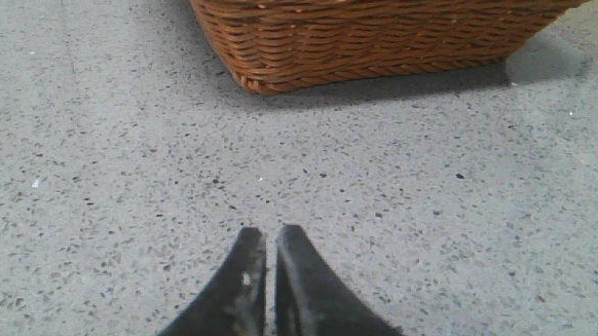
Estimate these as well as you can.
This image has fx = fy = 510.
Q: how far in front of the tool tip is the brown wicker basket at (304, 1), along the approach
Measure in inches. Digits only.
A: 4.5
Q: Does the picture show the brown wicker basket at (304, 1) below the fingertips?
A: no
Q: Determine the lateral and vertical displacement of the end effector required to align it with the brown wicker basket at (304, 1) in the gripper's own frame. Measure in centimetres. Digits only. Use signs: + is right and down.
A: +1.6, -5.3
